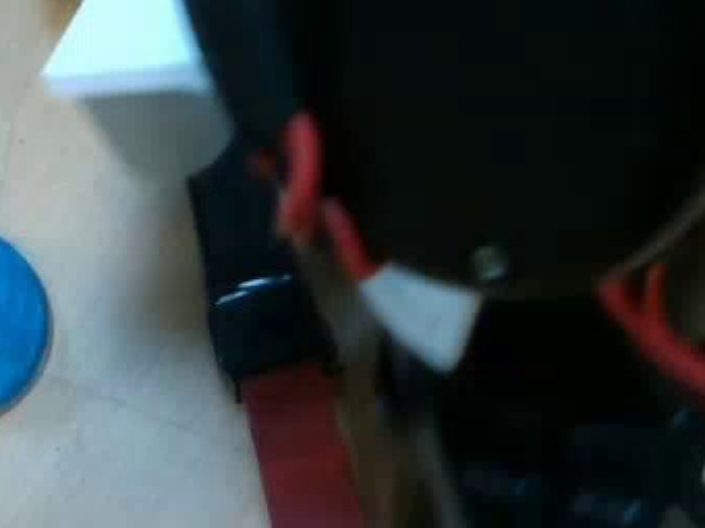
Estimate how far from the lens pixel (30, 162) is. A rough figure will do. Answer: 33 centimetres.
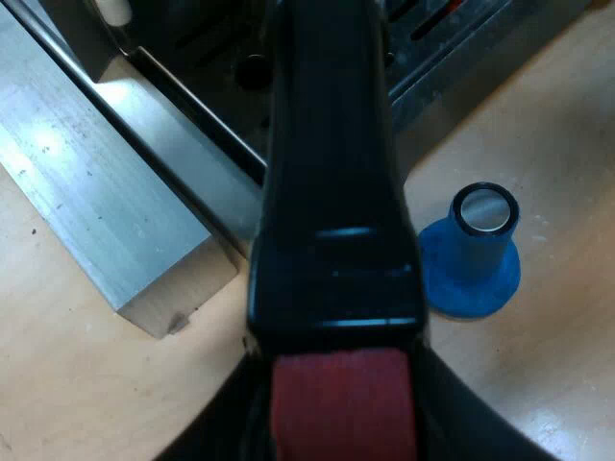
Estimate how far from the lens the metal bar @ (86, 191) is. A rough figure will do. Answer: 27 centimetres.
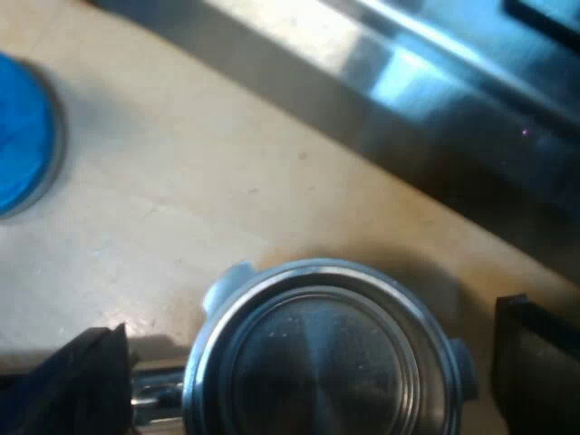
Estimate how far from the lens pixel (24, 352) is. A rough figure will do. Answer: 16 centimetres.
